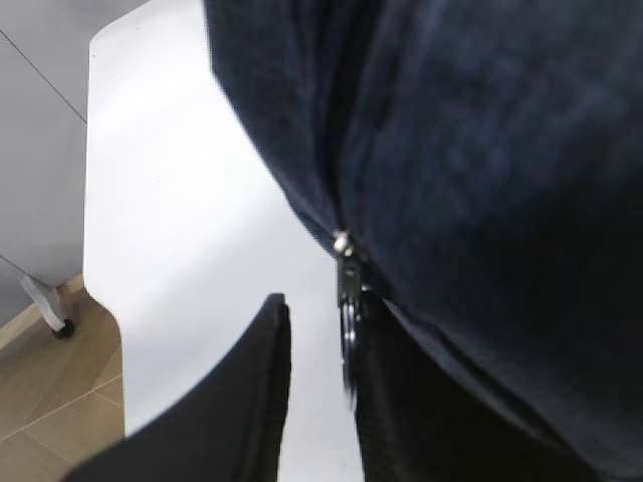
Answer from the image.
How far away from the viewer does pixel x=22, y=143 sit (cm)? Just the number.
113
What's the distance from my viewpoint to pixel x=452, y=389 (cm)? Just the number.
8
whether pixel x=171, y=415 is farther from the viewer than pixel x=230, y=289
no
